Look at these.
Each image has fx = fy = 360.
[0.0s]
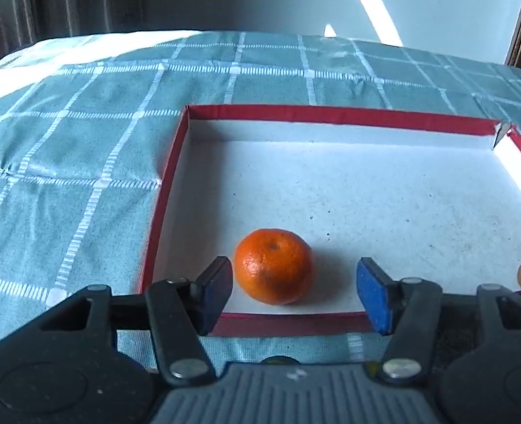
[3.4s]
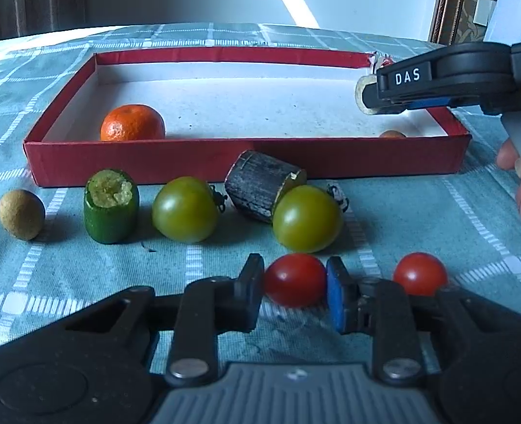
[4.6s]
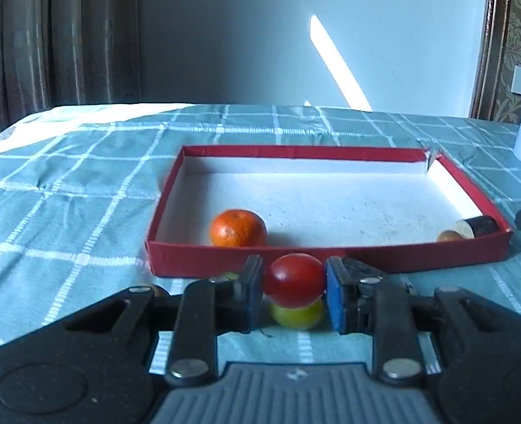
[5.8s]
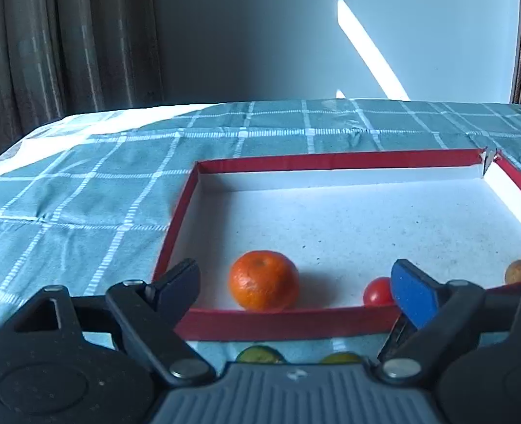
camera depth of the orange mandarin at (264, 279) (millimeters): 216
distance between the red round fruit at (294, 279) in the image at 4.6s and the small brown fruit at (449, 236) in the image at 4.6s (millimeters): 210
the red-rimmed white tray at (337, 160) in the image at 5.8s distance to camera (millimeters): 350
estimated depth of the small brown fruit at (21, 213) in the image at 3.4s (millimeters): 163
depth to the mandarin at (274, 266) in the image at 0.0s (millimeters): 186
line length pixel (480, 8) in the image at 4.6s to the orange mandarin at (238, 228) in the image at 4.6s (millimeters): 1084
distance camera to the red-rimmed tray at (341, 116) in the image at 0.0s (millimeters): 305
